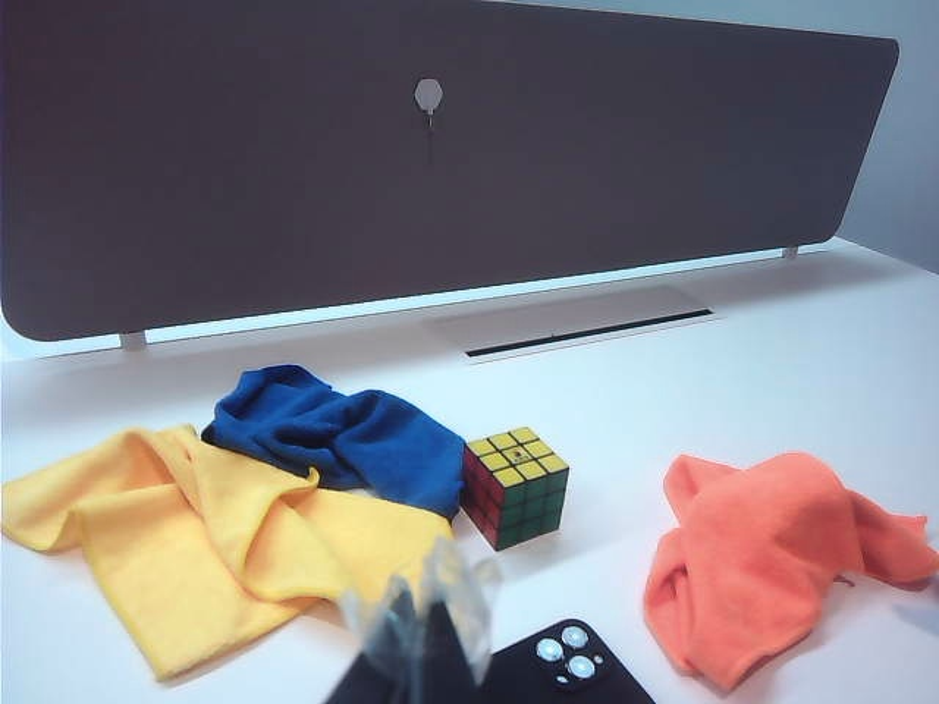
Q: Measuring x from the photo's centre, increasing to the right, is the yellow rag's horizontal error positive or negative?
A: negative
Q: To move the yellow rag closer to the middle of the picture, which way would it have to go, right or left?
A: right
